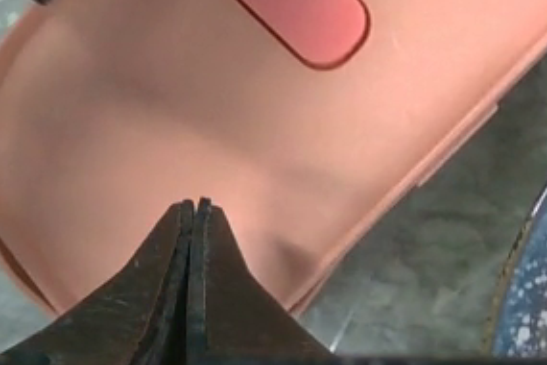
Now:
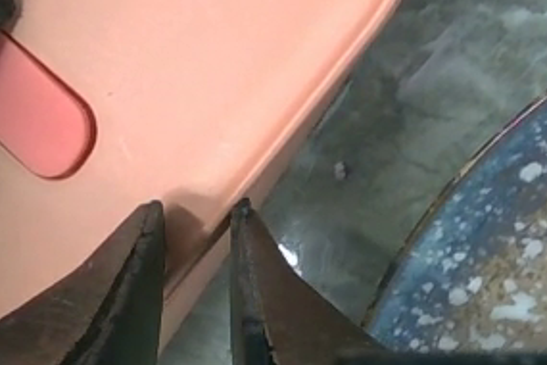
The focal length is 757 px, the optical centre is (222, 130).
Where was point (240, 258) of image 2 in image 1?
on the gripper
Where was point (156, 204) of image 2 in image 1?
moved
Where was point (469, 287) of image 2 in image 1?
out of view
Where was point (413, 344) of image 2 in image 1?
out of view
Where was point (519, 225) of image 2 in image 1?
out of view
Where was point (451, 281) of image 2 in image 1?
out of view
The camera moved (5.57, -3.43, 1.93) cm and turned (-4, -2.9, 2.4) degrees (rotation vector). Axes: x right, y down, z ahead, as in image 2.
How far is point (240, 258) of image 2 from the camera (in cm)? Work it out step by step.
Same point in image 1: it moves with the camera, so can't triangulate
Depth ≈ 11.4 cm
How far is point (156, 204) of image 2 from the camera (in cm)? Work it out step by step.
Same point in image 1: it moved, so can't triangulate
Depth ≈ 14.7 cm
